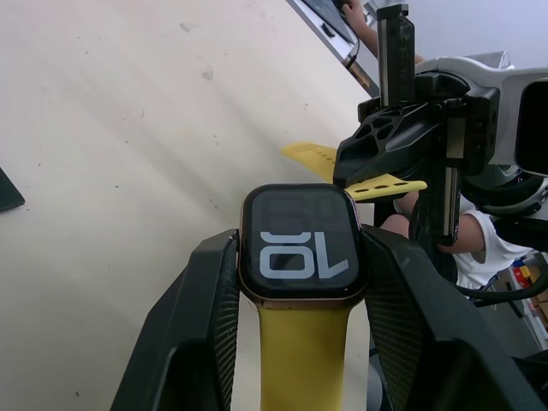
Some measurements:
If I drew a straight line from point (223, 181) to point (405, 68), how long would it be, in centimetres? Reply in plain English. The distance from point (223, 181) to point (405, 68) is 12.3 centimetres.
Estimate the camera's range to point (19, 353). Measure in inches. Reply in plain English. Relative to the camera, point (19, 353) sits at a depth of 4.2 inches.
